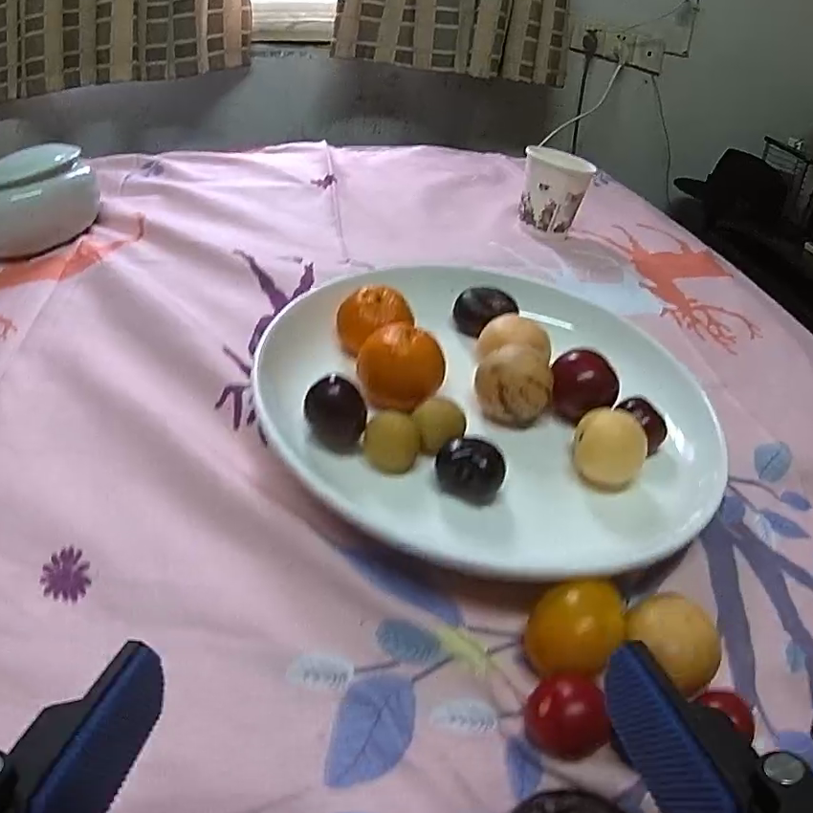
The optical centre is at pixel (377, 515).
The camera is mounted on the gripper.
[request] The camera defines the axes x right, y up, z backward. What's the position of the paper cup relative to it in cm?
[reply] (16.7, 28.4, -48.1)
